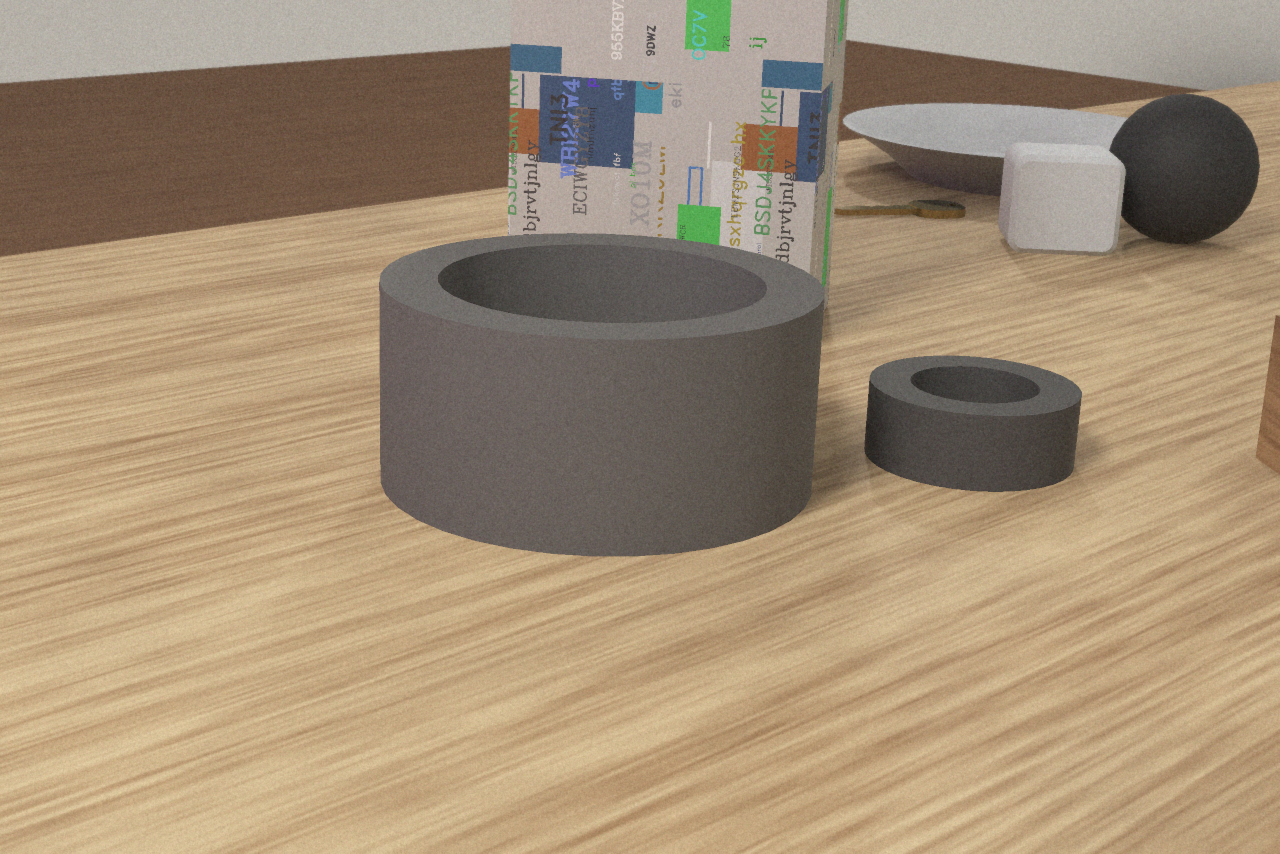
I want the one farther from the camera, the charger at pixel (1061, 199) or the surface at (992, 394).
charger at pixel (1061, 199)
I want the one farther from the camera, the surface at (935, 554) or the ball at pixel (1185, 168).
ball at pixel (1185, 168)
I want the one farther from the camera, the surface at (871, 265) or the surface at (793, 353).
surface at (871, 265)
I want the one farther from the camera, the key at pixel (913, 208) or the surface at (604, 406).
key at pixel (913, 208)
